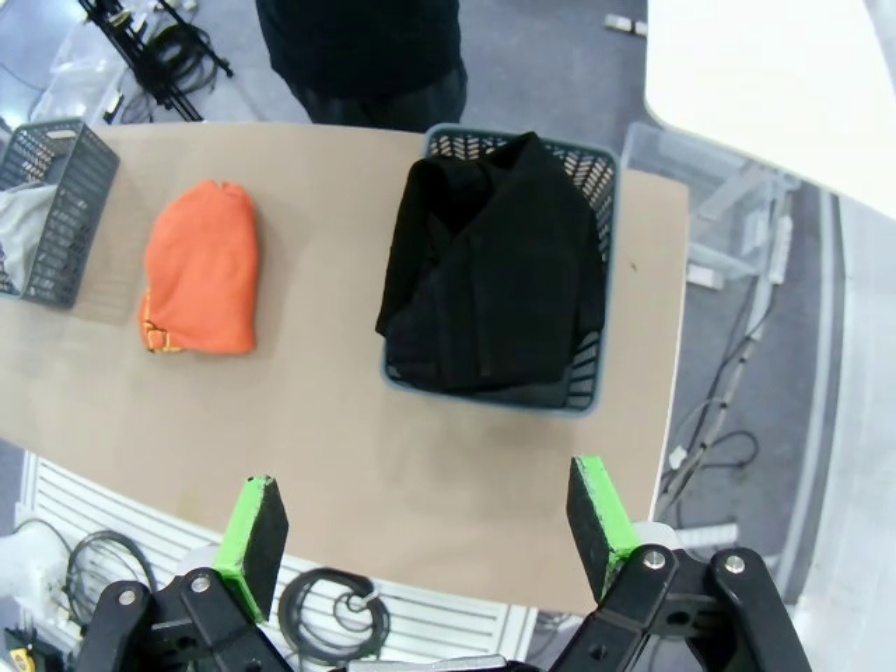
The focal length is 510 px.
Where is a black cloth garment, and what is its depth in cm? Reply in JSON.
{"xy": [493, 294], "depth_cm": 44.9}
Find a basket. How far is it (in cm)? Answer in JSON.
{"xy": [86, 178], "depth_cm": 63.5}
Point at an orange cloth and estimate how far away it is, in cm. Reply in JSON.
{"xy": [198, 307], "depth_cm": 60.8}
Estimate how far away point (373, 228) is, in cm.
66.1
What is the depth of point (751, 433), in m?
1.436
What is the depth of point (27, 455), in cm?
79.4
